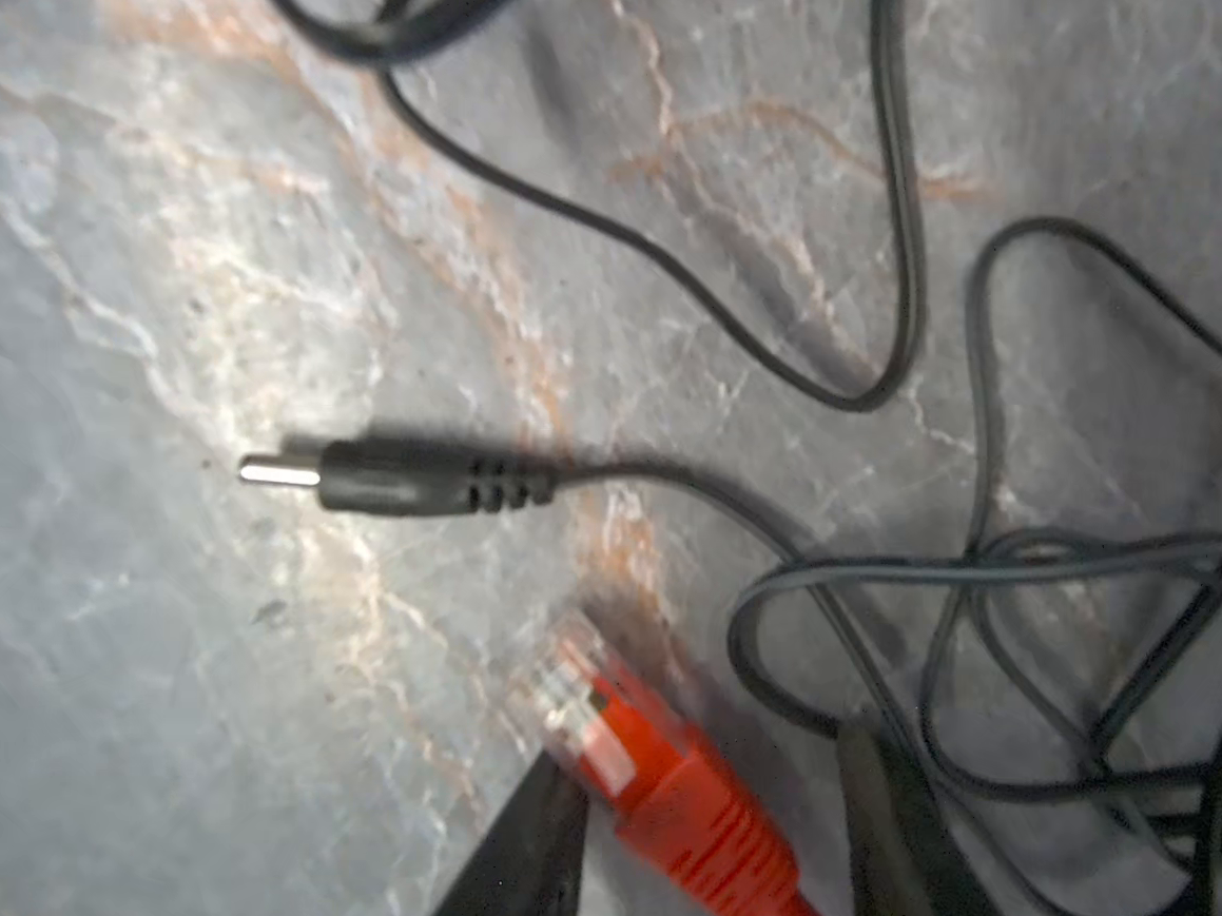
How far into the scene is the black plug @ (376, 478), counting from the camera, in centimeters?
8.5

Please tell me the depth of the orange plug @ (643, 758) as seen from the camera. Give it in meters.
0.086

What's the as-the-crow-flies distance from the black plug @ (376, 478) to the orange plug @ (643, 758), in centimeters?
4.5

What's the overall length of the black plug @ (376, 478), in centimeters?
3.9

